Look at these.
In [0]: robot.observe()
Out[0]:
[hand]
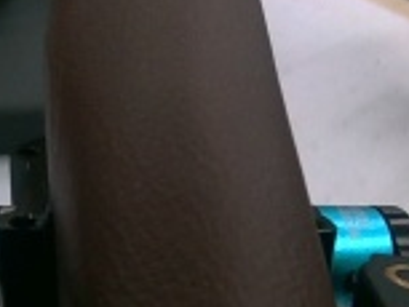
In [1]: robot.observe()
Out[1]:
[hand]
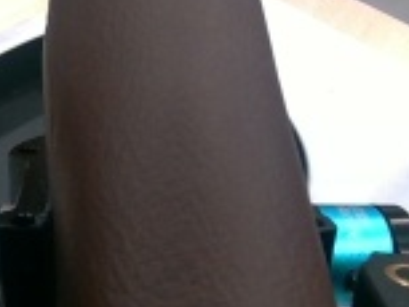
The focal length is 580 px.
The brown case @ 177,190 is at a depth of 7 cm.
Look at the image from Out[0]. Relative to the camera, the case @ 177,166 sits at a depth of 7 cm.
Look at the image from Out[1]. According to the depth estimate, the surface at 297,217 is 8 cm from the camera.
